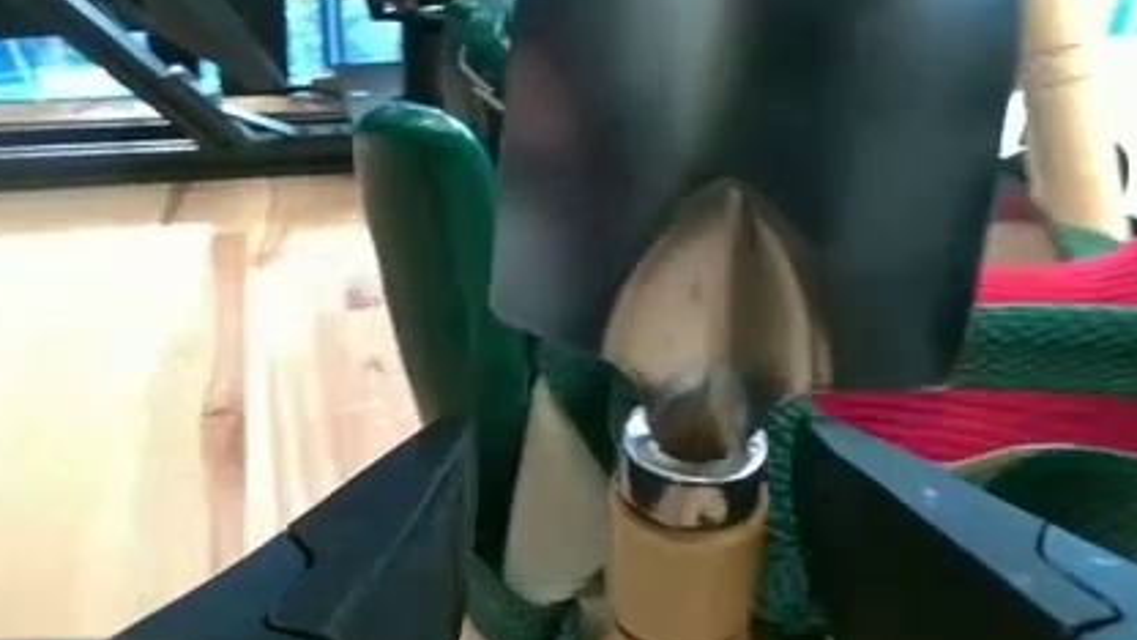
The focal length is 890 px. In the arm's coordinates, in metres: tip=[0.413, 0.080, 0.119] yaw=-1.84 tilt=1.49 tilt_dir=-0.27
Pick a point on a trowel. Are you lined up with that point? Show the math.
Trowel: pixel (752, 77)
Spot straight below the gripper: below the picture
Offset right in the picture ≈ 0.006 m
Offset up in the picture ≈ -0.012 m (measured parallel to the ground, though from here the point appears above the landing spot)
Picture right, in the arm's axes = (cos(yaw), sin(yaw)) = (cos(-1.84), sin(-1.84)) = (-0.266, -0.964)
Picture up, in the arm's axes = (-sin(yaw), cos(yaw)) = (0.964, -0.266)
Move = offset right * picture right + offset up * picture up = 0.006 * (-0.266, -0.964) + (-0.012) * (0.964, -0.266) = (-0.013, -0.003) m
Target = tip + move = (0.413, 0.080) + (-0.013, -0.003) = (0.400, 0.077) m
Distance to move = sqrt((-0.013)^2 + (-0.003)^2) = 0.013 m
Lined up (within 0.02 m)? 0.013 < 0.02, so yes
